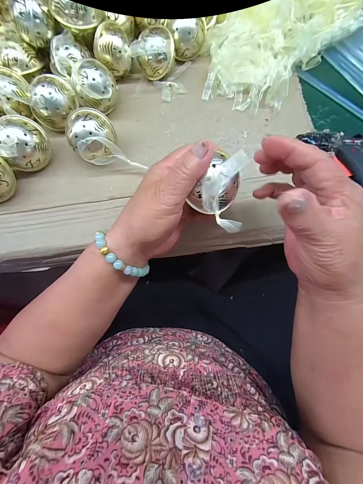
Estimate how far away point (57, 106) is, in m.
0.261
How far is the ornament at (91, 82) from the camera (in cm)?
28.9
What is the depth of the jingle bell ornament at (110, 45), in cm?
30.4
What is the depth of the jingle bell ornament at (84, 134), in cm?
27.7
